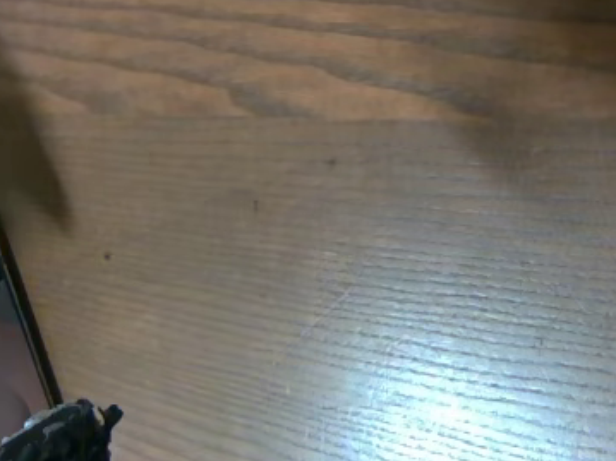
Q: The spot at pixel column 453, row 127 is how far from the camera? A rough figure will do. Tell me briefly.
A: Depth: 8 in.
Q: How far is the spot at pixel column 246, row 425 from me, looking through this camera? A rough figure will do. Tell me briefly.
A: Roughly 10 in.
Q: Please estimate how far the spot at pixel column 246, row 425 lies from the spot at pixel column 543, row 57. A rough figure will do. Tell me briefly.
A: Best guess: 7 in.
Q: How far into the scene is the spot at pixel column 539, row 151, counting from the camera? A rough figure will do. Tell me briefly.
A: Estimated at 7 in.
